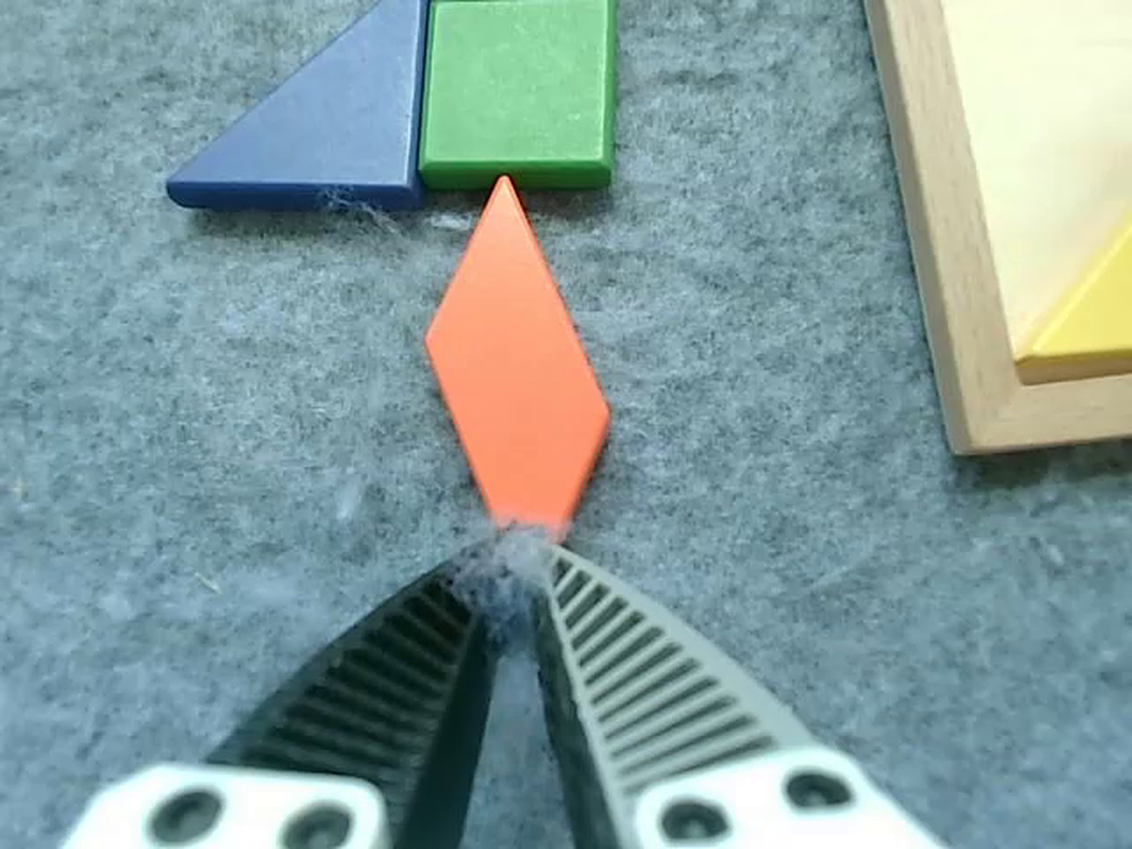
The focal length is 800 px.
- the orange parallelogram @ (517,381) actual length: 49 millimeters.
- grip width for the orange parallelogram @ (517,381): 25 millimeters.
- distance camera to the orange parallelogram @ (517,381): 133 millimeters.
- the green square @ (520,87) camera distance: 142 millimeters.
